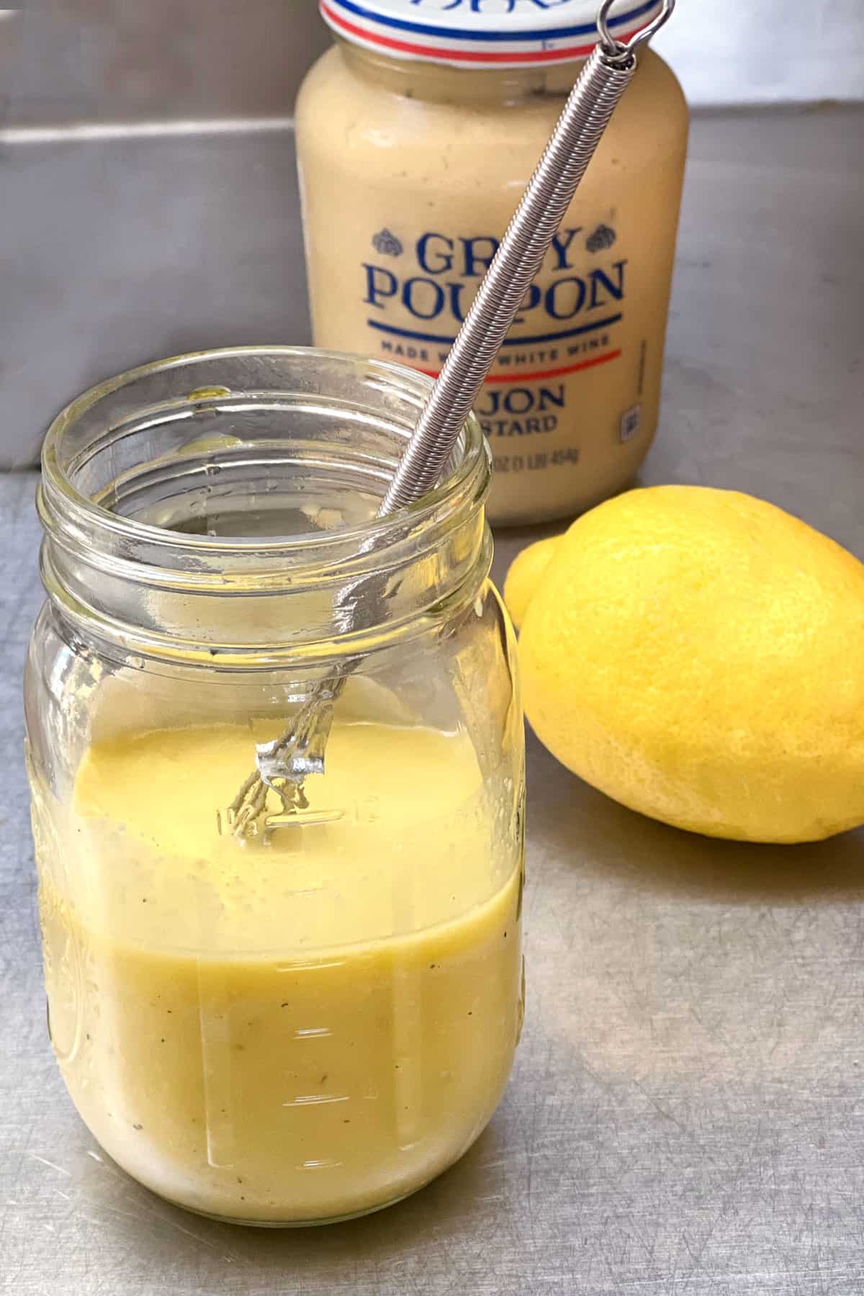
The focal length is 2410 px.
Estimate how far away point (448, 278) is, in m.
0.550
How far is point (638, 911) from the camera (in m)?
0.491
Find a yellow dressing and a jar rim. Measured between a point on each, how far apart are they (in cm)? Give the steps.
Yellow dressing: at (285, 968), depth ≈ 38.3 cm
Jar rim: at (254, 543), depth ≈ 36.4 cm
Difference across the image ≈ 6.7 cm
Depth difference = 38.3 - 36.4 = 1.9 cm
Total distance = √(difference across the image² + depth difference²) = √(6.7² + 1.9²) = 7.0 cm
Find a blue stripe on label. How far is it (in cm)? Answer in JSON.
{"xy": [507, 338], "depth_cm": 55.6}
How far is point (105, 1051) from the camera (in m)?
0.402
